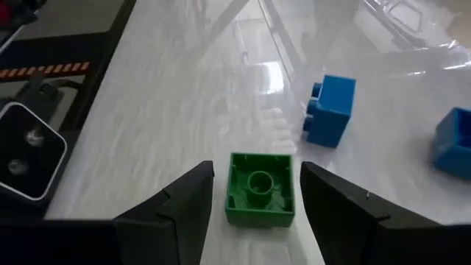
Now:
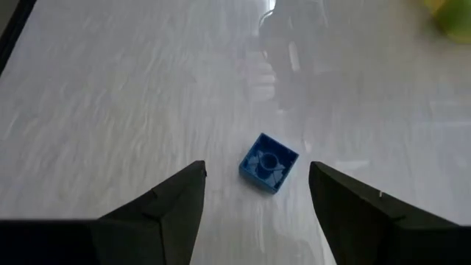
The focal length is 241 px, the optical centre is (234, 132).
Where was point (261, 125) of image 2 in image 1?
[416, 115]
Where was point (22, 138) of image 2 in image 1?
[122, 159]
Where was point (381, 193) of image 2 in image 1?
on the gripper
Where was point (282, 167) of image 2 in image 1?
moved
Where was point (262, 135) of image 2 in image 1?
[458, 109]
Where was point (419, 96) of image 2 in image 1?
out of view
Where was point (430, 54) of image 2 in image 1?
out of view
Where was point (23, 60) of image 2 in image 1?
[112, 85]
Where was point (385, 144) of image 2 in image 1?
out of view
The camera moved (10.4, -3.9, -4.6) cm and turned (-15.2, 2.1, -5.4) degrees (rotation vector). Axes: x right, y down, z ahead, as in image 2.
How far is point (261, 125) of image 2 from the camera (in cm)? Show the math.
Match in image 1: (416, 115)
Lens distortion: small
Without the rotation = (416, 115) rotated by (15.2, -2.1, 5.4) degrees = (414, 67)
Disparity in x = 414 - 261 = 153 px
Pixels from centre = 414 - 234 = 180 px
Depth = (focal length * move right - pixels from centre * move ahead) / disparity = (241 * 10.4 - 180 * (-4.6)) / 153 = (2506.4 - (-828)) / 153 = 3334.4 / 153 = 21.8 cm
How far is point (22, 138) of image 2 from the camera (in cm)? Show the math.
Match in image 1: (122, 159)
Lens distortion: small
Without the rotation = (122, 159) rotated by (15.2, -2.1, 5.4) degrees = (111, 83)
Disparity in x = 111 - 22 = 89 px
Pixels from centre = 111 - 234 = -123 px
Depth = (focal length * move right - pixels from centre * move ahead) / disparity = (241 * 10.4 - (-123) * (-4.6)) / 89 = (2506.4 - 565.8) / 89 = 1940.6 / 89 = 21.8 cm
